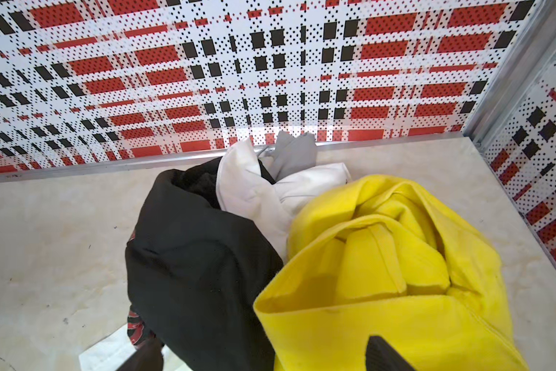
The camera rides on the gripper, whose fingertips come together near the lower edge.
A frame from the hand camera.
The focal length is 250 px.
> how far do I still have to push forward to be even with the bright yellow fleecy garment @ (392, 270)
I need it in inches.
3.9 inches
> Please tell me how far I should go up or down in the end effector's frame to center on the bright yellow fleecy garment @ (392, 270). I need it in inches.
Down 1.7 inches
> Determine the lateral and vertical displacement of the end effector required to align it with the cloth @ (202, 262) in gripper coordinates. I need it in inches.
Left 1.9 inches, down 1.2 inches
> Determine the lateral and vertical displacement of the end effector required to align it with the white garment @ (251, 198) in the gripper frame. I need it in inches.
Left 0.5 inches, down 0.9 inches
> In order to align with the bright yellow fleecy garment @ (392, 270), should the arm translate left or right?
Right
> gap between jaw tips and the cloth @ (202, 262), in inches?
4.4 inches
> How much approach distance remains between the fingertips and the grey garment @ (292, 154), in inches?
14.9 inches
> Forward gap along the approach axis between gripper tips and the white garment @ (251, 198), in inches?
7.6 inches
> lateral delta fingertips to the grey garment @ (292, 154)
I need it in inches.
Right 2.1 inches
